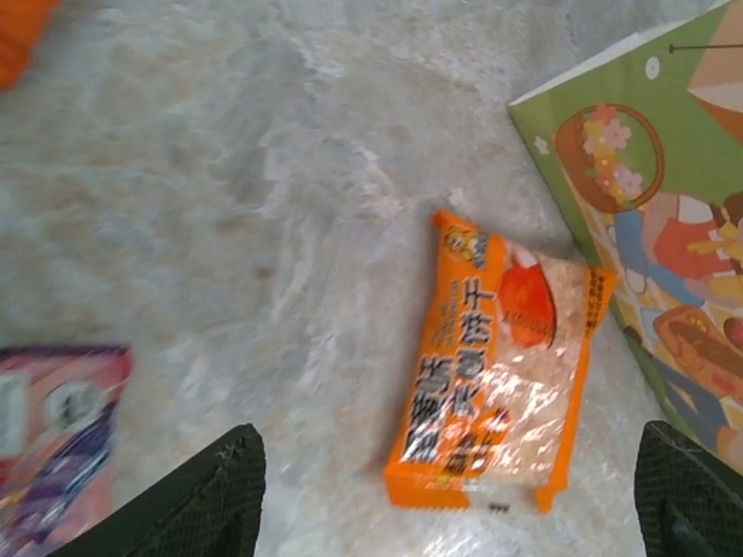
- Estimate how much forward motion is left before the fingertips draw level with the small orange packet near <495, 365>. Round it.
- 0.08 m
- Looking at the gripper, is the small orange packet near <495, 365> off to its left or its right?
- Right
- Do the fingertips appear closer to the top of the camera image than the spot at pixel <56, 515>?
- Yes
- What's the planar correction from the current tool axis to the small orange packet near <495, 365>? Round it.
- Right by 0.02 m, down by 0.05 m
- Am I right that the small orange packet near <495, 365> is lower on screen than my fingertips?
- No
